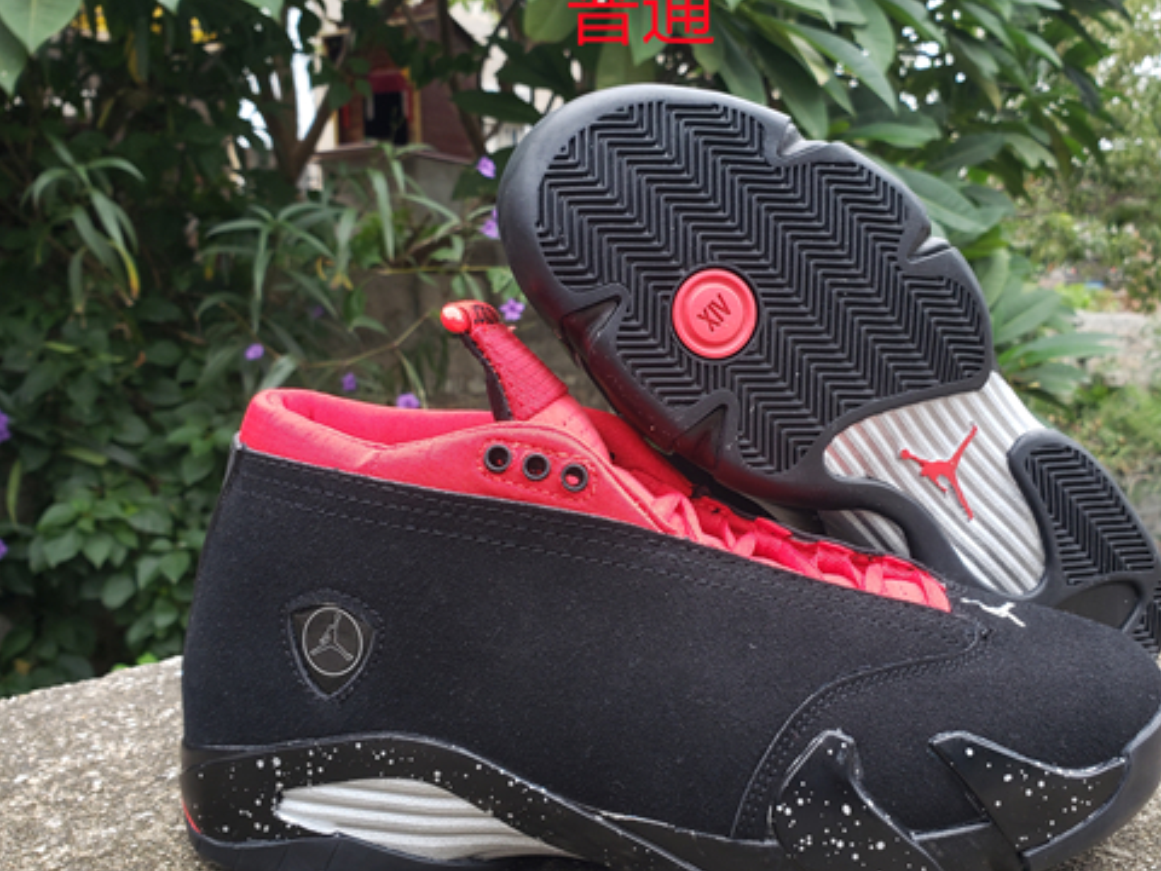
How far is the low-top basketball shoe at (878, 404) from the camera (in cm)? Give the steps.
Opposite edges: (499, 181), (1160, 593)
Actual size parallel to the image plane ≈ 28.6 cm
Size in pixels = sqrt((1160 - 499)^2 + (593 - 181)^2) = 779 px
Focal length ≈ 1090 px
Distance = focal length * actual size / size in pixels = 1090 * 28.6 / 779 = 40.0 cm
